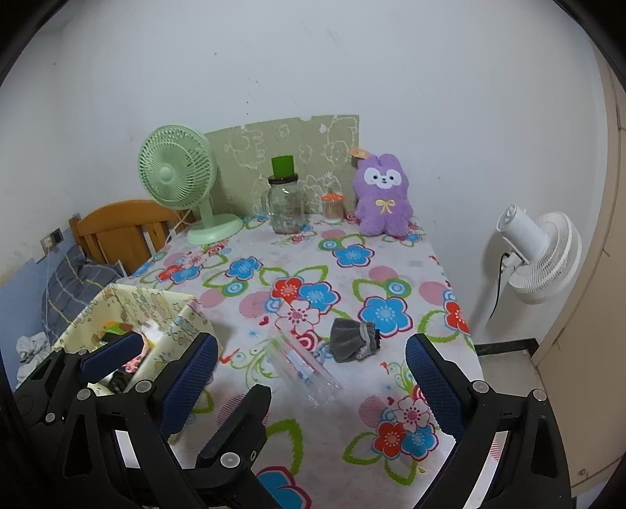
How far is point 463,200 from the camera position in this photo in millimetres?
595

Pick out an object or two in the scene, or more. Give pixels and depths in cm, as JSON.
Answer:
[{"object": "purple plush rabbit", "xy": [384, 199], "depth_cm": 51.7}, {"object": "cream fabric box", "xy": [153, 305], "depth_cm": 27.2}, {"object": "crumpled grey sock", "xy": [352, 340], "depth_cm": 26.5}]

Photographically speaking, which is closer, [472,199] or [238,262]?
[238,262]

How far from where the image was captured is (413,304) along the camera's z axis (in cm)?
34.7

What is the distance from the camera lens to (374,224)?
528 millimetres

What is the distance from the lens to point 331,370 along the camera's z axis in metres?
0.268

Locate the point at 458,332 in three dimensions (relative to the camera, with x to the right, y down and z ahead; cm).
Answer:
(20.9, 9.1, 28.8)

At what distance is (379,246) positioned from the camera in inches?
19.86

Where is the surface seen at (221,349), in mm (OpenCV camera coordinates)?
(-122, 110, 300)

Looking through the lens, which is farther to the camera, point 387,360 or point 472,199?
point 472,199

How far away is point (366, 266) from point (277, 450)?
0.347m

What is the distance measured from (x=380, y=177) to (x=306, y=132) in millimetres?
238

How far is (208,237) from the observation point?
59.9cm

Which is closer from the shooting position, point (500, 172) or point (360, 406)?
point (360, 406)

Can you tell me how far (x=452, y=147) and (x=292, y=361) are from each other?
0.658 meters

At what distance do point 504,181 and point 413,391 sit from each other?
2.281ft

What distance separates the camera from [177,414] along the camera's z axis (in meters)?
0.067

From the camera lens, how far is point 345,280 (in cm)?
41.6
